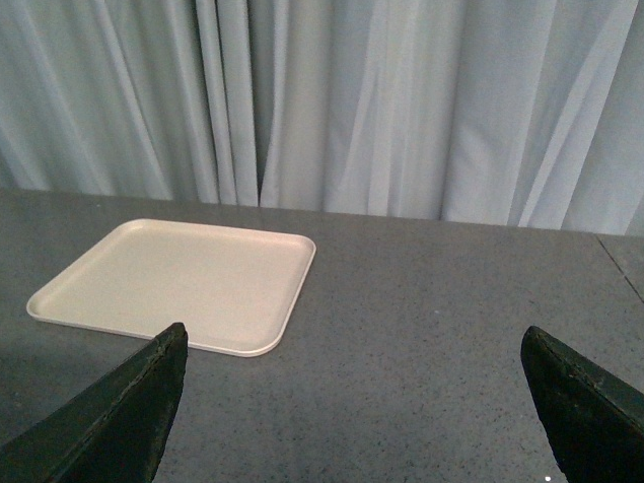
[INFO] the surface at (167, 248) distance from lens (inches): 23.0
[INFO] the surface at (161, 407) camera distance (inches): 3.3
[INFO] the surface at (289, 380) depth (inches): 15.0
[INFO] the surface at (44, 452) depth (from camera) (inches): 2.4
